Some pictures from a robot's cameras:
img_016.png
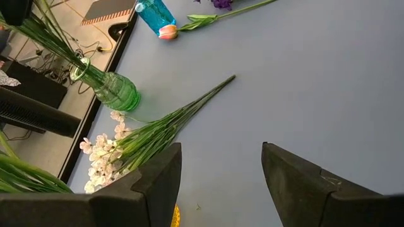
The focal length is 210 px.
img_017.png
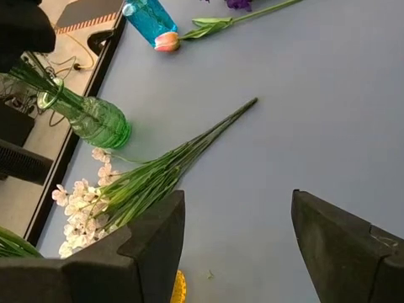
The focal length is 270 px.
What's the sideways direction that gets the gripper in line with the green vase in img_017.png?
Left.
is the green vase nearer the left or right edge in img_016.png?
Left.
